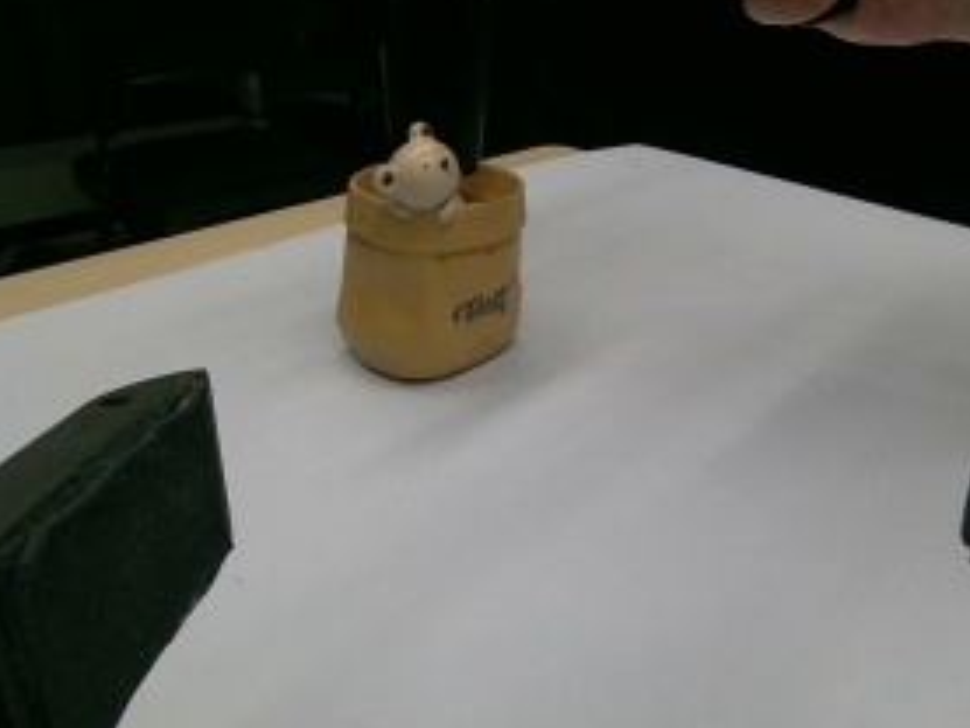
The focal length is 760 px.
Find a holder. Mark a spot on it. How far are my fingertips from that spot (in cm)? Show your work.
Where the fingertips would meet: at (611, 439), depth ≈ 11.2 cm
Holder: at (435, 292), depth ≈ 31.0 cm
Ahead = object depth - fingertip depth = 31.0 - 11.2 = 19.8 cm
Right of the fingertips ≈ -5.3 cm
Down from the fingertips ≈ -4.8 cm
Distance = √(ahead² + right² + down²) = √(19.8² + (-5.3)² + (-4.8)²) = 21.1 cm
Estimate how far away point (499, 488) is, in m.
0.273
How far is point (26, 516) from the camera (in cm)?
6.3
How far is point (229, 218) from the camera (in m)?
1.144
